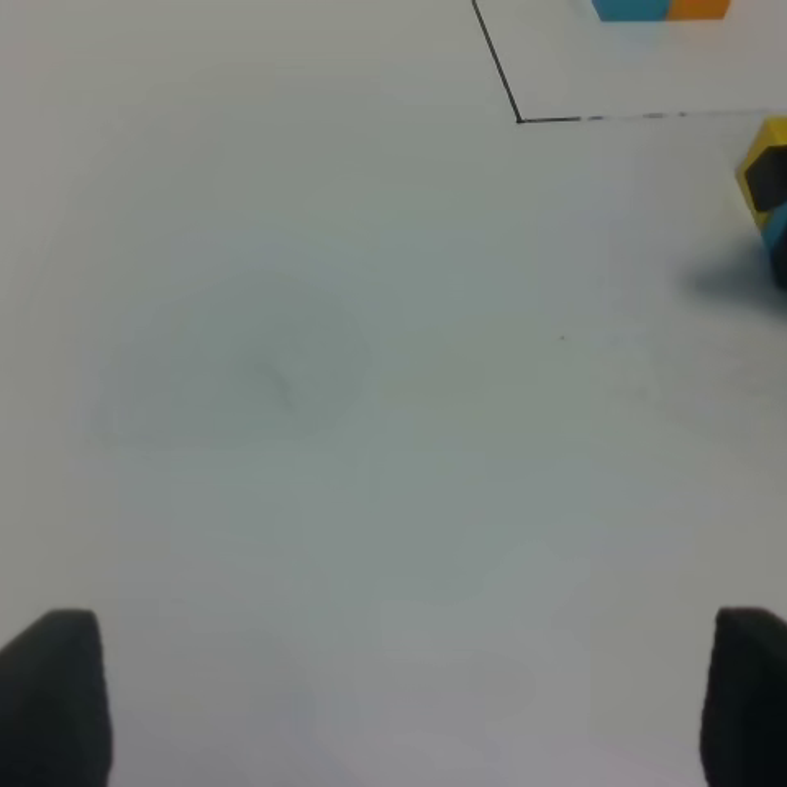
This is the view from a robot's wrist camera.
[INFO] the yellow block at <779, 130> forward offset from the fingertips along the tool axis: 401mm.
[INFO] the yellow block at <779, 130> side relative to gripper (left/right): Right.
